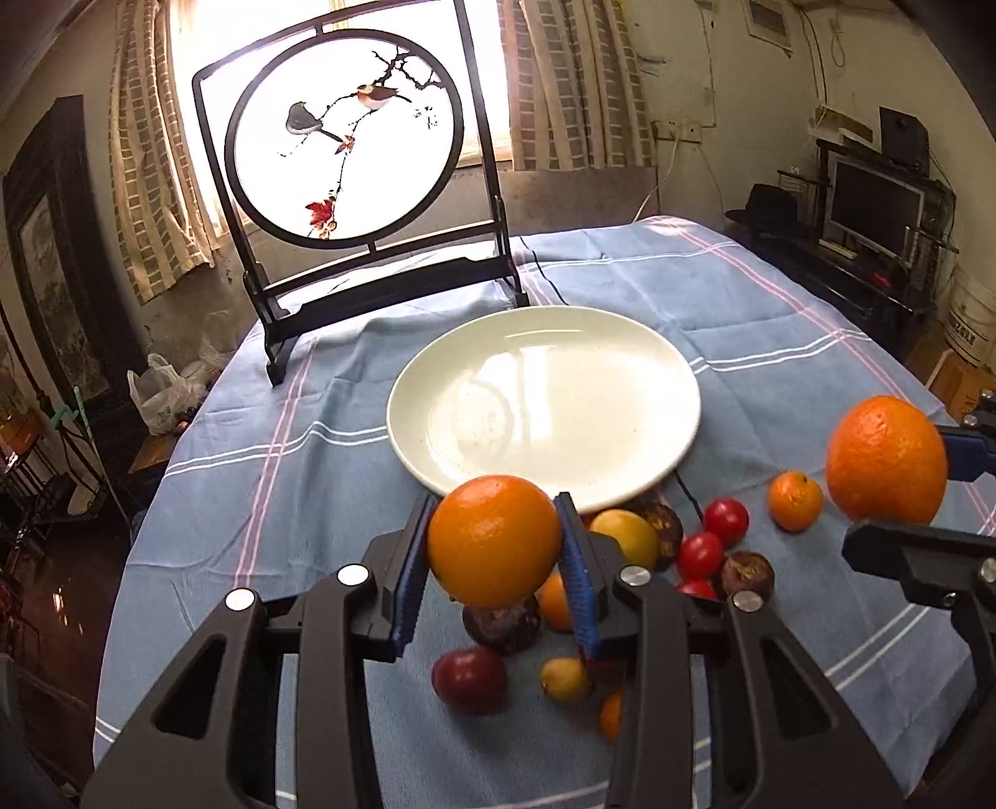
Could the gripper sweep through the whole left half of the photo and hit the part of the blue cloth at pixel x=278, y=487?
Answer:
yes
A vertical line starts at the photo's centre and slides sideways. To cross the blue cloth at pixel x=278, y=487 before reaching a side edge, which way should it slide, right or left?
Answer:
left
